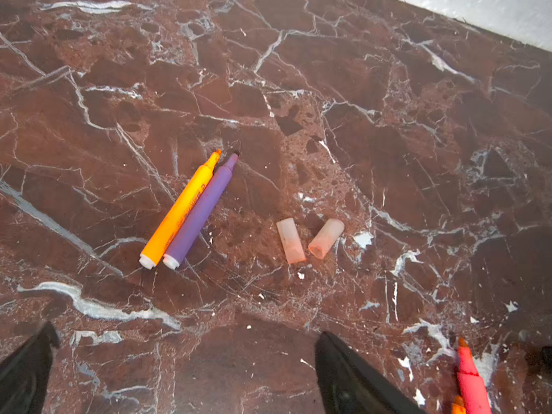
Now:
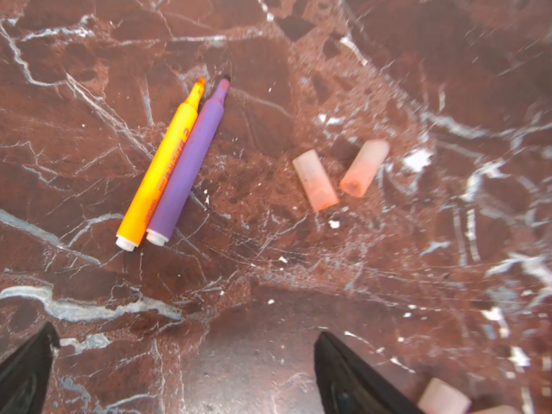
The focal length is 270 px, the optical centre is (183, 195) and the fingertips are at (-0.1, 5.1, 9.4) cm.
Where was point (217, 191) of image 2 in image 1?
[219, 235]
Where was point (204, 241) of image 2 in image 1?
[204, 271]
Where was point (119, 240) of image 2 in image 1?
[142, 259]
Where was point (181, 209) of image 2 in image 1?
[191, 243]
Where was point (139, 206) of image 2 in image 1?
[161, 235]
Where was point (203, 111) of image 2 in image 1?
[216, 173]
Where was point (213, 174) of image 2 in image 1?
[217, 221]
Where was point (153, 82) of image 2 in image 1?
[181, 143]
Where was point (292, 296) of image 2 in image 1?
[265, 325]
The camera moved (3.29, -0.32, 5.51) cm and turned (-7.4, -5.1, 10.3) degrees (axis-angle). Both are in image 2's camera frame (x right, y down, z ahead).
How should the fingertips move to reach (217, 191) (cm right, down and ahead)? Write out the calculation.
In image 1: (219, 235)
Lens distortion: small
Corrected for the turn = (219, 235) rotated by (7.4, 5.1, -10.3) degrees = (247, 191)
Shift in x = 247 - 217 = 30 px
Pixels from centre = 247 - 183 = 64 px
Depth = (focal length × move right - pixels from centre × move ahead) / shift = (270 × 3.29 - 64 × 5.51) / 30 = (888.3 - 352.64) / 30 = 535.66 / 30 = 17.9 cm
Right of the camera = (x - centre x) × depth / focal length = (217 - 183) × 17.9 / 270 = 2.3 cm
Down from the camera = (y - centre y) × depth / focal length = (191 - 195) × 17.9 / 270 = -0.3 cm
From the fingertips = (right, down, depth) - fingertips = (2.3, -0.3, 17.9) - (-0.1, 5.1, 9.4) = (2.4, -5.4, 8.5) cm
Would closing now pinch that exact spot? no
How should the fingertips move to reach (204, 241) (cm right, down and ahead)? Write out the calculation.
In image 1: (204, 271)
Lens distortion: small
Corrected for the turn = (204, 271) rotated by (7.4, 5.1, -10.3) degrees = (237, 228)
Shift in x = 237 - 204 = 33 px
Pixels from centre = 237 - 183 = 54 px
Depth = (focal length × move right - pixels from centre × move ahead) / shift = (270 × 3.29 - 54 × 5.51) / 33 = (888.3 - 297.54) / 33 = 590.76 / 33 = 17.9 cm
Right of the camera = (x - centre x) × depth / focal length = (204 - 183) × 17.9 / 270 = 1.4 cm
Down from the camera = (y - centre y) × depth / focal length = (241 - 195) × 17.9 / 270 = 3.0 cm
From the fingertips = (right, down, depth) - fingertips = (1.4, 3.0, 17.9) - (-0.1, 5.1, 9.4) = (1.5, -2.1, 8.5) cm
Would closing now pinch that exact spot? no
